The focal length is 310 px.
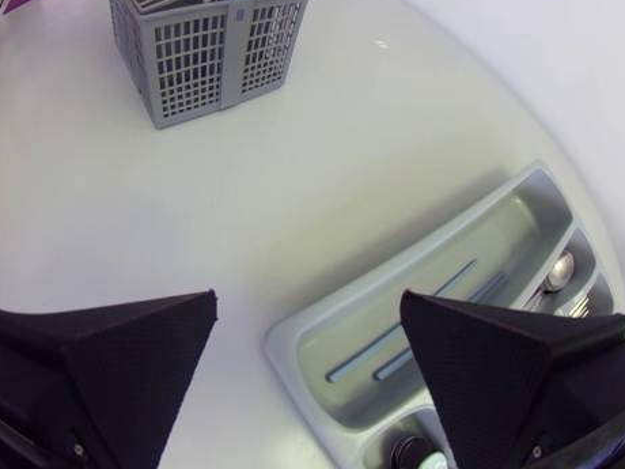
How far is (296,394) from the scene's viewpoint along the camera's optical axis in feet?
0.521

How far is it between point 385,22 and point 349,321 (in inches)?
20.46

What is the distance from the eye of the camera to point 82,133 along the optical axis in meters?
0.222

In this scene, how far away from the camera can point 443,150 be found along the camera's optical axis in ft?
1.071

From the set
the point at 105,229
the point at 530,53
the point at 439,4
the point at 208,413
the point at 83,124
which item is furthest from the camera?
the point at 439,4

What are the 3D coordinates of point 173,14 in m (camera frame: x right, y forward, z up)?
(-0.091, 0.148, 0.142)

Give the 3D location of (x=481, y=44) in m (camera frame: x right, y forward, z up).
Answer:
(0.363, 0.495, 0.401)

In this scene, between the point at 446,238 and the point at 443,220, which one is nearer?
the point at 446,238

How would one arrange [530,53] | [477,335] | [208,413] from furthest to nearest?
[530,53]
[208,413]
[477,335]

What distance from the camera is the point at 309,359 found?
0.641 feet

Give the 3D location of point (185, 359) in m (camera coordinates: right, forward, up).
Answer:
(-0.039, 0.085, -0.039)

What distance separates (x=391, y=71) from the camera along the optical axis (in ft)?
1.228

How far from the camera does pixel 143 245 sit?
201mm

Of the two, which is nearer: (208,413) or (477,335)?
(477,335)

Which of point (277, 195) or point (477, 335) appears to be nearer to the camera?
point (477, 335)

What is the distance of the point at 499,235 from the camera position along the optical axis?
0.290 metres

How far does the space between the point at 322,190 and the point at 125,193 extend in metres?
0.164

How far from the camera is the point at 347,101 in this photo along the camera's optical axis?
319 millimetres

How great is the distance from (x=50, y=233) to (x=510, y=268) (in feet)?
1.402

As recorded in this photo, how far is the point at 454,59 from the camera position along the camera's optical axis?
462 mm

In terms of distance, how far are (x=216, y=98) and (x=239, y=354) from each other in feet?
0.701

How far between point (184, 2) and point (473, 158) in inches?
13.72
